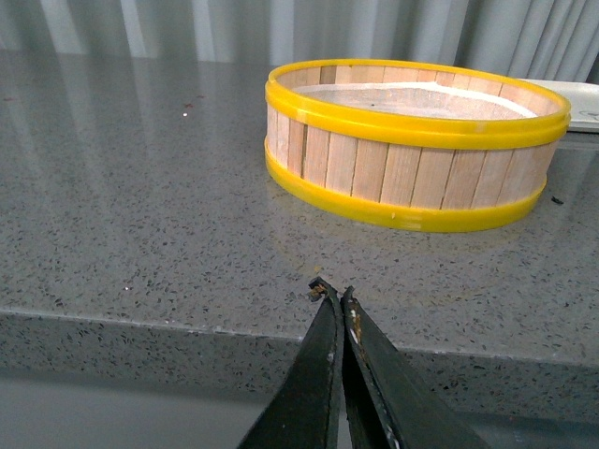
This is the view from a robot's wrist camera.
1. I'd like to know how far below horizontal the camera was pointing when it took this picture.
31°
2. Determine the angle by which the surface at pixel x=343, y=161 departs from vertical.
3°
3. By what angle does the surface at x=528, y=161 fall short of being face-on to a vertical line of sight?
90°
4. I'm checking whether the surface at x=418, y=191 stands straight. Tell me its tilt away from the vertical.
0°
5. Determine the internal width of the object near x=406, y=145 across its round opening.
21.3 centimeters
